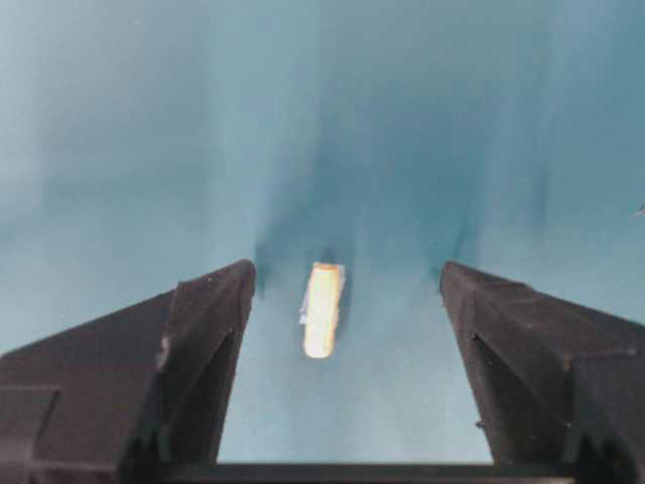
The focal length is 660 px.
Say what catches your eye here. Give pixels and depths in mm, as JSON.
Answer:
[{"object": "rod", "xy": [320, 310], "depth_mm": 160}]

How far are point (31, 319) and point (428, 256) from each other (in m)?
0.10

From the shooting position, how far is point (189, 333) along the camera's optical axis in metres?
0.10

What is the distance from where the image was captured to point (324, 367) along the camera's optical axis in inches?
6.67

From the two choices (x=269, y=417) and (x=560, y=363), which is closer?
(x=560, y=363)

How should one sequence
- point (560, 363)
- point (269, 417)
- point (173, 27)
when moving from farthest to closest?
point (269, 417)
point (173, 27)
point (560, 363)

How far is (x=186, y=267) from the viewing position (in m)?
0.16

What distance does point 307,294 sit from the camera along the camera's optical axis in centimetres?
16.2

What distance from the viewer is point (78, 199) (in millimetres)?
155

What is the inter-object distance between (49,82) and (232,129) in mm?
42

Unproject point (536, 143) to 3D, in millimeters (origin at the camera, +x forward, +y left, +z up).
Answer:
(155, -52, 25)

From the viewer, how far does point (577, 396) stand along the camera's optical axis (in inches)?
3.43

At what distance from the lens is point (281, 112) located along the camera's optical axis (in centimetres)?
15.1

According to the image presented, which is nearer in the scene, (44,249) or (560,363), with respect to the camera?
(560,363)

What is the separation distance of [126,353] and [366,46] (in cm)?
9.0

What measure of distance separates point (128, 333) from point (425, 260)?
0.08m

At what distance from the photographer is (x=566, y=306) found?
0.11m

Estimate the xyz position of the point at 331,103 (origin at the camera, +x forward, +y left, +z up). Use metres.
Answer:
(0.151, -0.003, 0.034)
